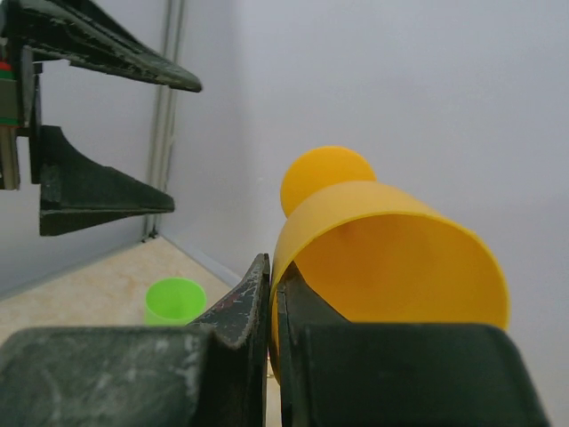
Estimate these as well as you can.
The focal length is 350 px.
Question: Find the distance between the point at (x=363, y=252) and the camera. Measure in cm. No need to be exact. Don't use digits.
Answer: nineteen centimetres

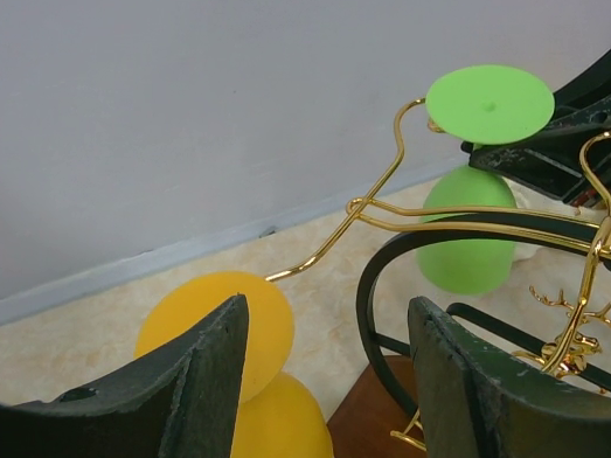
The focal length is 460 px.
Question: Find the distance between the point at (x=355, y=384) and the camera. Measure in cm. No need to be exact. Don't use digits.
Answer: forty-four centimetres

